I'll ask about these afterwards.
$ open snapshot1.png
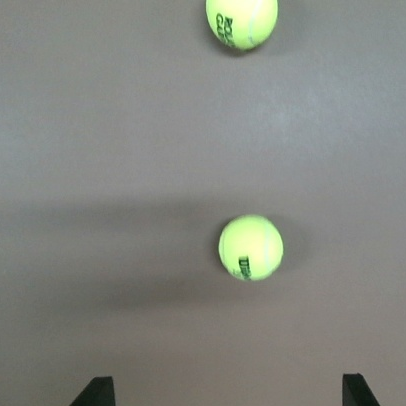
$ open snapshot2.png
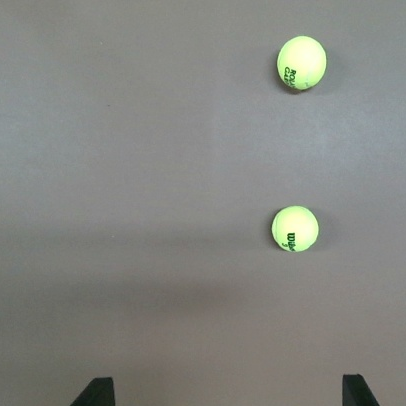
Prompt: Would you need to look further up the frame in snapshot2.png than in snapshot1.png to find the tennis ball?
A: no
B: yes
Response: B

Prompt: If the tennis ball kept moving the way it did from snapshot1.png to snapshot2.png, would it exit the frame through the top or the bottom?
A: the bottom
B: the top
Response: B

